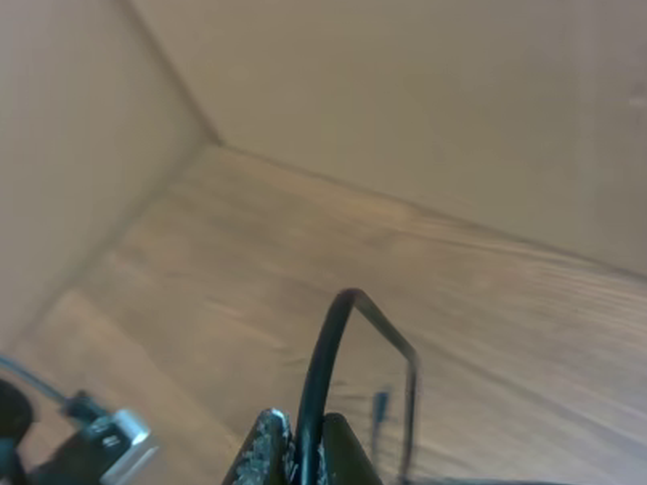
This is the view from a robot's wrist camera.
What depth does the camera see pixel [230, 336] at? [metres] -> about 0.706 m
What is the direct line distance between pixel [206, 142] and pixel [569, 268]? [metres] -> about 0.720 m
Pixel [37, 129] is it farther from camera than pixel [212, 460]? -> yep
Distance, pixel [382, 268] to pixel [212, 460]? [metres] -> about 0.310 m
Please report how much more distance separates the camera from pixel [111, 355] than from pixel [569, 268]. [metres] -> about 0.200 m
